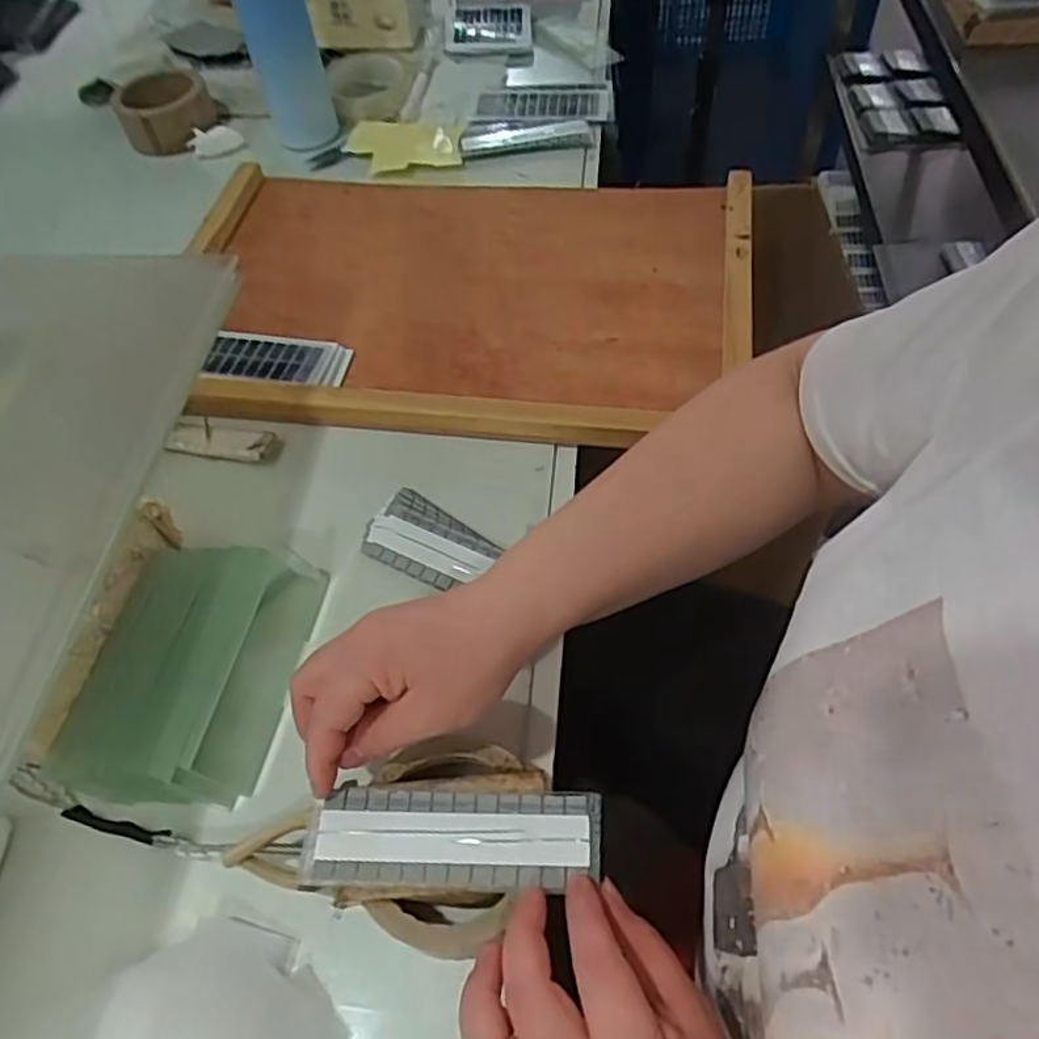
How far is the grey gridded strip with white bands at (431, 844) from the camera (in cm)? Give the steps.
Edge pixels: (307, 835), (601, 844)
Actual span ≈ 13.7 cm
Apparent span = √((601 − 307)² + (844 − 835)²) = 294 px
Focal length ≈ 750 px
Depth = focal length × actual span ÷ apparent span = 750 × 13.7 ÷ 294 = 34.9 cm
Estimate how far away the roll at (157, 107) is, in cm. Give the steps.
Edge pixels: (124, 131), (208, 91)
Actual span ≈ 9.8 cm
Apparent span = √((208 − 124)² + (131 − 91)²) = 93 px
Depth = focal length × actual span ÷ apparent span = 750 × 9.8 ÷ 93 = 79.0 cm
